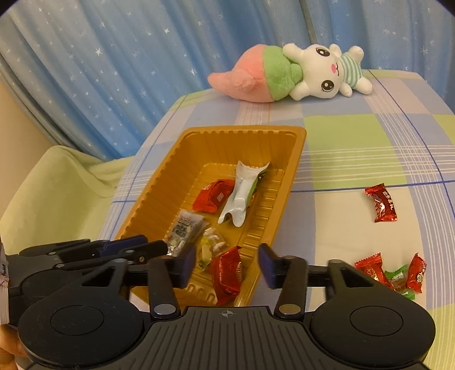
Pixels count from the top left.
Query: Would a rightward swipe starting at the red snack packet located at 378,193, as seen by the camera, head toward the red candy located at 210,197? Format: JSON
Result: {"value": "no"}
Query: If the red candy located at 210,197 is tapped gently on its left side as the camera sees it, so it shifts a bit, are the red snack packet located at 378,193 and the red candy located at 210,197 further apart or closer together afterwards? Format: JSON
Result: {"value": "closer together"}
